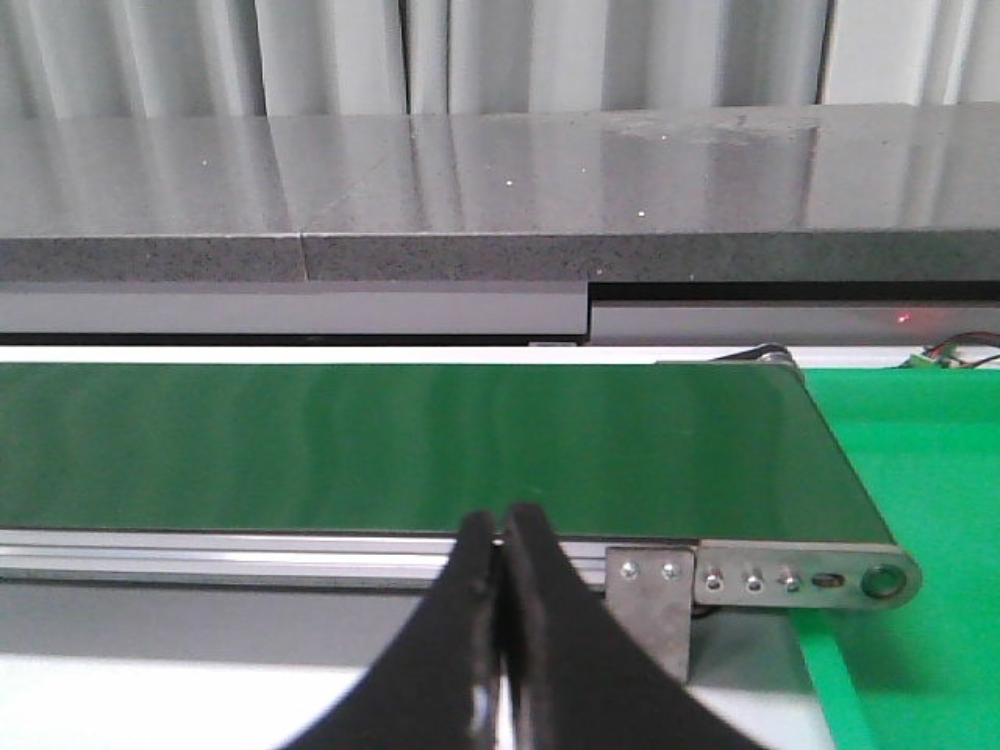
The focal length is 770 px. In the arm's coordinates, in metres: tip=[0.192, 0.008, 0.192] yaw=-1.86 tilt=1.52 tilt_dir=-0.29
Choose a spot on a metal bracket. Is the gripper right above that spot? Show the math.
Metal bracket: pixel (647, 578)
Spot straight below the gripper: below the image
Offset right in the image: about 0.053 m
Offset up in the image: about 0.145 m
Image right, in the arm's axes = (cos(yaw), sin(yaw)) = (cos(-1.86), sin(-1.86)) = (-0.285, -0.958)
Image up, in the arm's axes = (-sin(yaw), cos(yaw)) = (0.958, -0.285)
Move = offset right * image right + offset up * image up = 0.053 * (-0.285, -0.958) + 0.145 * (0.958, -0.285) = (0.124, -0.092) m
Target = tip + move = (0.192, 0.008) + (0.124, -0.092) = (0.316, -0.084) m
Length of the move = sqrt(0.124^2 + (-0.092)^2) = 0.154 m
Lined up (within 0.02 m)? 0.154 >= 0.02, so no
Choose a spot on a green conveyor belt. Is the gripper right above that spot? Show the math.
Green conveyor belt: pixel (917, 430)
Spot straight below the gripper: below the image
Offset right in the image: about 0.254 m
Offset up in the image: about 0.332 m
Image right, in the arm's axes = (cos(yaw), sin(yaw)) = (cos(-1.86), sin(-1.86)) = (-0.285, -0.958)
Image up, in the arm's axes = (-sin(yaw), cos(yaw)) = (0.958, -0.285)
Move = offset right * image right + offset up * image up = 0.254 * (-0.285, -0.958) + 0.332 * (0.958, -0.285) = (0.246, -0.338) m
Target = tip + move = (0.192, 0.008) + (0.246, -0.338) = (0.438, -0.330) m
Length of the move = sqrt(0.246^2 + (-0.338)^2) = 0.418 m
Lined up (within 0.02 m)? 0.418 >= 0.02, so no
